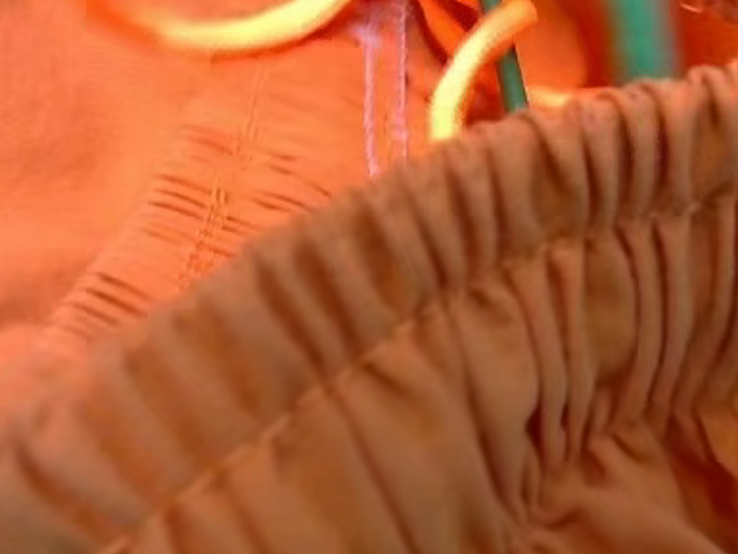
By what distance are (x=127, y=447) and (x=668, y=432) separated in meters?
0.048

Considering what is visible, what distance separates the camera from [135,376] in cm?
7.1

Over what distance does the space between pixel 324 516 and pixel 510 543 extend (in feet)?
0.054

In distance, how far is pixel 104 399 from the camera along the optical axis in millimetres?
71

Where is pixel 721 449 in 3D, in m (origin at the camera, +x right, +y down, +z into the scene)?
(0.029, 0.014, 0.059)

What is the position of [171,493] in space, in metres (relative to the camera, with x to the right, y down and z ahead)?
(-0.018, 0.020, 0.072)

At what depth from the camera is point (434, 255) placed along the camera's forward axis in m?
0.061

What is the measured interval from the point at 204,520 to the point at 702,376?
46 millimetres

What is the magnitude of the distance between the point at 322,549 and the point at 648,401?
0.101 ft

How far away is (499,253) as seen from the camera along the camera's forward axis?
0.059 meters

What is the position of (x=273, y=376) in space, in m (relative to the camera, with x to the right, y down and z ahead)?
(-0.008, 0.009, 0.069)

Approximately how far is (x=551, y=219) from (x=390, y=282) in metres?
0.014

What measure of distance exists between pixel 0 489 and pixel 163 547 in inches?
0.58

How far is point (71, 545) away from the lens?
7.2cm

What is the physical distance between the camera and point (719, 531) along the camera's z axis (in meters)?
0.060

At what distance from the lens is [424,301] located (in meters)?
0.062

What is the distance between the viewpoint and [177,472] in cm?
7.2

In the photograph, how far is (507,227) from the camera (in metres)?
0.058
